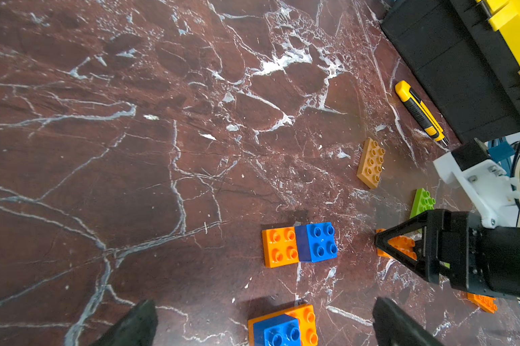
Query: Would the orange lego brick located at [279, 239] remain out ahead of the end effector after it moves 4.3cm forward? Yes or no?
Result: yes
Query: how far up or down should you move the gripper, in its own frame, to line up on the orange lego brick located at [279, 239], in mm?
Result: Move 51mm down.
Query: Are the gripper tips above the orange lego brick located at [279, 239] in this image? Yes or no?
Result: No.
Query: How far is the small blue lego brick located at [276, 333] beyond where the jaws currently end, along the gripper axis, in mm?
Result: Roughly 39mm ahead of the tips.
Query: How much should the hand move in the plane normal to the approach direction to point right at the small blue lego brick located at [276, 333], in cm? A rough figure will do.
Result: It's 1cm to the right and 8cm down.
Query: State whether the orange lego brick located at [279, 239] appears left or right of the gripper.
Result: Right for the orange lego brick located at [279, 239].
